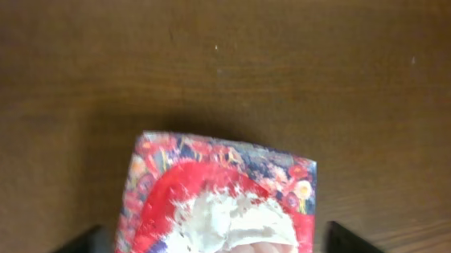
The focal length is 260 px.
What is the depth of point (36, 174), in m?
0.19
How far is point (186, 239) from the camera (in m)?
0.15
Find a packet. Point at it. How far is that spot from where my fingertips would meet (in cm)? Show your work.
Where the fingertips would meet: pixel (214, 237), depth ≈ 9.5 cm
Packet: pixel (215, 229), depth ≈ 15.1 cm
Forward = object depth − fingertip depth = 15.1 − 9.5 = 5.6 cm
Right of the fingertips ≈ 0.0 cm
Down from the fingertips ≈ 1.5 cm
Distance = √(forward² + right² + down²) = √(5.6² + 0.0² + 1.5²) = 5.8 cm
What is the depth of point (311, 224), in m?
0.18
